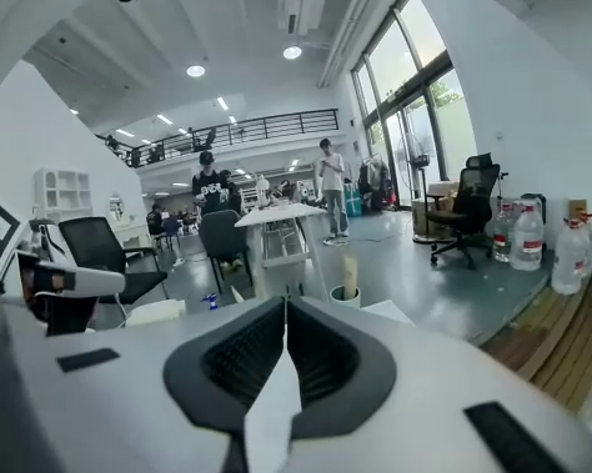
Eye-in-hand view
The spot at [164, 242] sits 4640 millimeters from the camera.
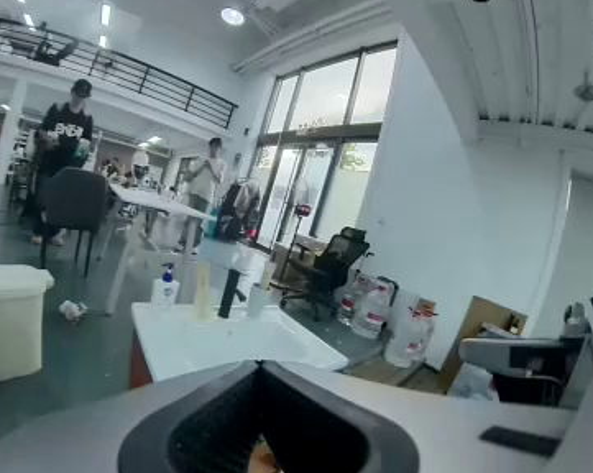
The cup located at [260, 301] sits 887 millimeters from the camera.
